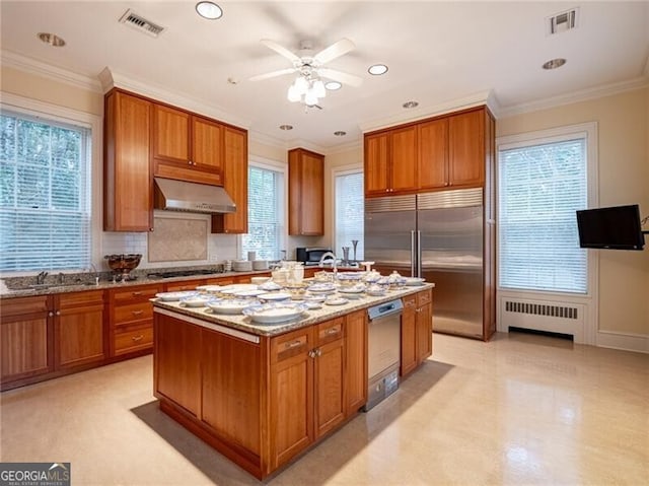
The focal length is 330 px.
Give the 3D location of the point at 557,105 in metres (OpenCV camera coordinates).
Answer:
(3.08, -1.83, 4.41)

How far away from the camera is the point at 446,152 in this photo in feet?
15.0

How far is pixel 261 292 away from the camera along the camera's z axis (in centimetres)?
264

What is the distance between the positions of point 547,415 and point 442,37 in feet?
10.8

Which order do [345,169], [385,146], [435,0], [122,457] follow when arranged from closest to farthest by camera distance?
[122,457] → [435,0] → [385,146] → [345,169]

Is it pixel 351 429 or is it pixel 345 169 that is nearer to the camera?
pixel 351 429

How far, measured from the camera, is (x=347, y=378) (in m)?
2.32

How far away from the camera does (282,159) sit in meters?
6.29

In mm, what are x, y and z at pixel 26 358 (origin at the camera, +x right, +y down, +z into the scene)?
(-2709, 1052, 3035)

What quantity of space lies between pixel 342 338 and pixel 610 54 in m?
3.94

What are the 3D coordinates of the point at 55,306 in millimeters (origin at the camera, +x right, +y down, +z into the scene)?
(-2564, 609, 3176)

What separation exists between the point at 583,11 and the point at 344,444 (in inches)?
150

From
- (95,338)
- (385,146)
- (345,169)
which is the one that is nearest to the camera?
(95,338)

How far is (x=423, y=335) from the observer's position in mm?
3445

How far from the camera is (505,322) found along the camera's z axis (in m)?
4.82

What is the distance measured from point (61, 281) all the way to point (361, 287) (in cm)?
320

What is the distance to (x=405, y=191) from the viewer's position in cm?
493

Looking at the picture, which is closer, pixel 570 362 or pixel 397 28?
pixel 397 28

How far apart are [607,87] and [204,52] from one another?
4704mm

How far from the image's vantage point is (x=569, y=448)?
2.11m

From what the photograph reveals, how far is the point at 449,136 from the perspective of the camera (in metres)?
4.53

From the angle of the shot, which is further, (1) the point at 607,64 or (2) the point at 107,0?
(1) the point at 607,64

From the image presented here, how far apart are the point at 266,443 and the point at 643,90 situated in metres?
5.41
